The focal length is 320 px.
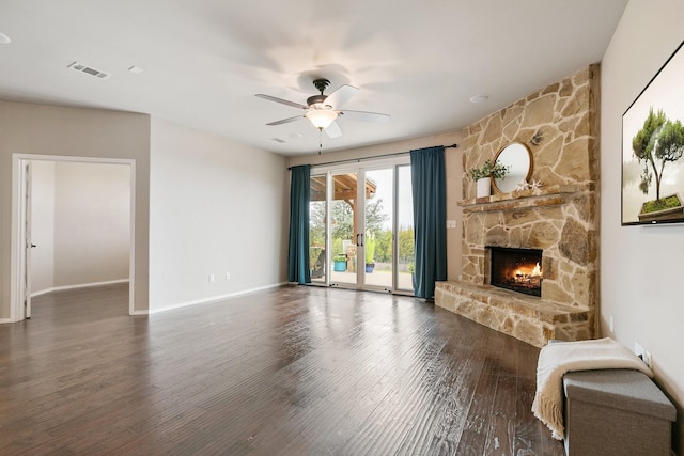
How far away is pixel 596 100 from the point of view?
333 centimetres

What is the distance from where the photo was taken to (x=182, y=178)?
16.9ft

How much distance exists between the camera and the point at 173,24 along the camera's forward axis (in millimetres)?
2605

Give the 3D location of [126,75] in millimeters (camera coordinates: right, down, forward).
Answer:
(-2331, -1654, 3463)

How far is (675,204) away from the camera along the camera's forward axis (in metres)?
1.57

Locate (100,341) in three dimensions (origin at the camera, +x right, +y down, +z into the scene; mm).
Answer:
(-2641, 1242, 3506)

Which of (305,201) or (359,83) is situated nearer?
(359,83)

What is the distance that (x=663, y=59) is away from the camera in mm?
1854

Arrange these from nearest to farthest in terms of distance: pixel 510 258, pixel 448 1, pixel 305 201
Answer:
pixel 448 1, pixel 510 258, pixel 305 201

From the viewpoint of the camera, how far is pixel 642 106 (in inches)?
79.0

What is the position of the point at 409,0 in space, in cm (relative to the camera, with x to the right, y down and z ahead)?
(50, -166, 234)

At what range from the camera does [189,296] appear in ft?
17.3

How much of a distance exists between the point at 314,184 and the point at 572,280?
16.6 ft

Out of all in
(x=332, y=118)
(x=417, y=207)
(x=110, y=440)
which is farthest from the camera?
(x=417, y=207)

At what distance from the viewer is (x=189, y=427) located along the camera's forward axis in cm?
198

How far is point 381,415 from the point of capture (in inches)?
83.4

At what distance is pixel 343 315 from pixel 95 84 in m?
4.21

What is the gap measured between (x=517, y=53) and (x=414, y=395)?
3202 mm

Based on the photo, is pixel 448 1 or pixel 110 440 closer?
pixel 110 440

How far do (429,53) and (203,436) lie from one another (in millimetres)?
3524

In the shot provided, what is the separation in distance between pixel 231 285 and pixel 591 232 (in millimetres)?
5502

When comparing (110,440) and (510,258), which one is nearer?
(110,440)

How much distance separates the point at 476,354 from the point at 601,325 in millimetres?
1312
